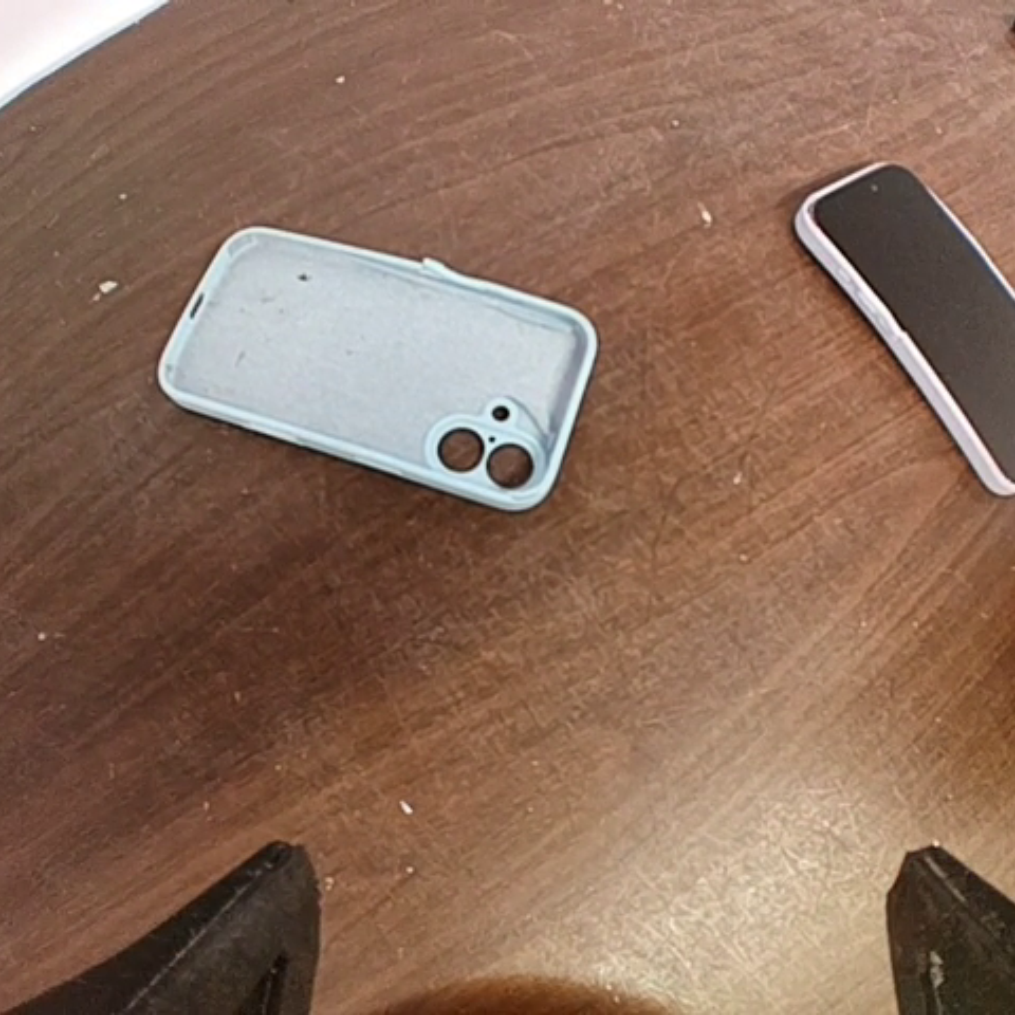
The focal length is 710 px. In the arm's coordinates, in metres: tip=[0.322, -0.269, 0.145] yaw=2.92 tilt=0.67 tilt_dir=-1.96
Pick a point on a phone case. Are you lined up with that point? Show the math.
Phone case: pixel (379, 364)
Spot straight below the gripper: (551, 785)
Error right in the image: about -0.064 m
Error up in the image: about 0.141 m
Image right, in the arm's axes = (cos(yaw), sin(yaw)) = (cos(2.92), sin(2.92)) = (-0.976, 0.220)
Image up, in the arm's axes = (-sin(yaw), cos(yaw)) = (-0.220, -0.976)
Move = error right * image right + error up * image up = -0.064 * (-0.976, 0.220) + 0.141 * (-0.220, -0.976) = (0.031, -0.152) m
Goal = tip + move = (0.322, -0.269) + (0.031, -0.152) = (0.353, -0.421) m
Distance to move = sqrt(0.031^2 + (-0.152)^2) = 0.155 m
Lined up (within 0.02 m)? 0.155 >= 0.02, so no
